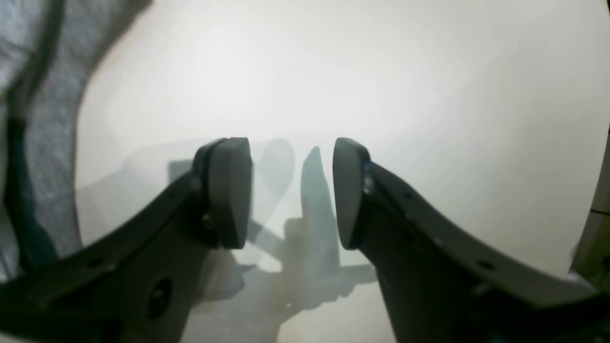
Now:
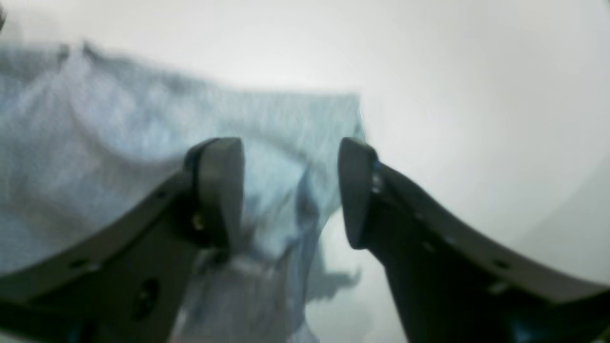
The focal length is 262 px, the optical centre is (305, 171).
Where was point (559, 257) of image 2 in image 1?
[491, 136]
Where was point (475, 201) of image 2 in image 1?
[365, 44]
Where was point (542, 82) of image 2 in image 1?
out of view
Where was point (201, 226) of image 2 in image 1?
on the gripper
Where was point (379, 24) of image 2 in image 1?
out of view
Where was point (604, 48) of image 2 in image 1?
out of view
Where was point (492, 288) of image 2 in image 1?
on the gripper
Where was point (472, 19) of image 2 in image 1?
out of view
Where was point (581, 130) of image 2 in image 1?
out of view
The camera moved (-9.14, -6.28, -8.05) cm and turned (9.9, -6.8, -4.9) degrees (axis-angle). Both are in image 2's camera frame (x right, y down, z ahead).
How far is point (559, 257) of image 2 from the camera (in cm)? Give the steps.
Same point in image 1: (491, 136)
Lens distortion: small
Corrected for the turn = (491, 136) rotated by (-9.9, 6.8, 4.9) degrees = (542, 199)
Disparity in y = 199 - 257 = -58 px
Pixels from centre = 199 - 171 = 28 px
Depth = (focal length * move down - pixels from centre * move ahead) / disparity = (262 * (-6.28) - 28 * (-8.05)) / (-58) = (-1645.36 - (-225.4)) / (-58) = -1419.96 / (-58) = 24.5 cm
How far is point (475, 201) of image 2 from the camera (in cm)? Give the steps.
Same point in image 1: (365, 44)
Lens distortion: small
Corrected for the turn = (365, 44) rotated by (-9.9, 6.8, 4.9) degrees = (402, 99)
Disparity in y = 99 - 201 = -102 px
Pixels from centre = 99 - 171 = -72 px
Depth = (focal length * move down - pixels from centre * move ahead) / disparity = (262 * (-6.28) - (-72) * (-8.05)) / (-102) = (-1645.36 - 579.6) / (-102) = -2224.96 / (-102) = 21.8 cm
